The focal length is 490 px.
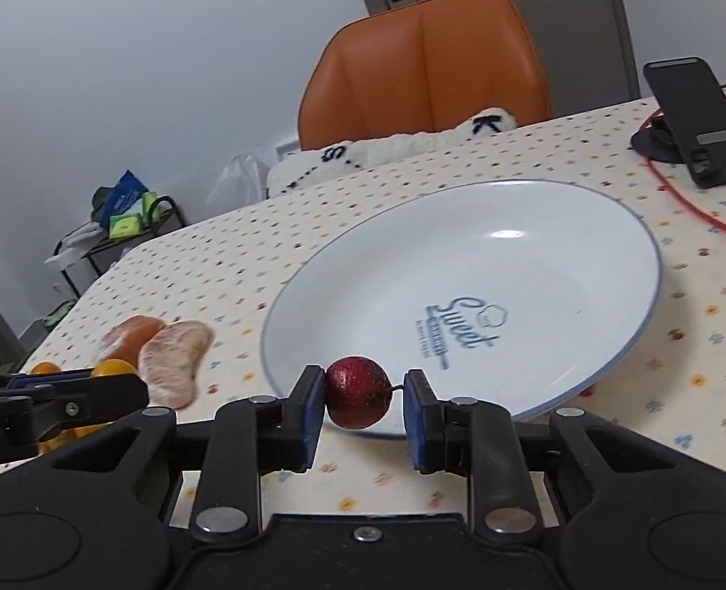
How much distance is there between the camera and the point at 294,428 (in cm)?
9.9

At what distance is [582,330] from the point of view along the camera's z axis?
223 millimetres

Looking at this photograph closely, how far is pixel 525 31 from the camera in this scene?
624mm

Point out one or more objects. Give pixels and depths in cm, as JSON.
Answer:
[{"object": "red fruit", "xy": [357, 399], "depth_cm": 13.3}]

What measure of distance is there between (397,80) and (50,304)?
247.3cm

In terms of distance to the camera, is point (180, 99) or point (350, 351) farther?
point (180, 99)

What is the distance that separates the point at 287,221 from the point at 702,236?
384 mm

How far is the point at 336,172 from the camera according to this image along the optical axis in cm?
80.4

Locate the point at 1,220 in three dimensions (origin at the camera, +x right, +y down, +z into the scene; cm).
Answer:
(-196.3, -36.6, 212.4)

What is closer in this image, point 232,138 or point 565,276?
point 565,276

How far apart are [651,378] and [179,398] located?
266 millimetres

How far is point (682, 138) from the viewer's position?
0.298 m

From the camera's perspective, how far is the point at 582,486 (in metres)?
0.068

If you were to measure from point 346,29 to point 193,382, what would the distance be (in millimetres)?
783

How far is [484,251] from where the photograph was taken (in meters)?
0.305

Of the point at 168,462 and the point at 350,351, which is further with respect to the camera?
the point at 350,351

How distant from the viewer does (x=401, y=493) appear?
0.196 m

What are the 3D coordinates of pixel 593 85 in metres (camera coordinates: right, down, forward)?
(0.846, -0.754, 1.541)
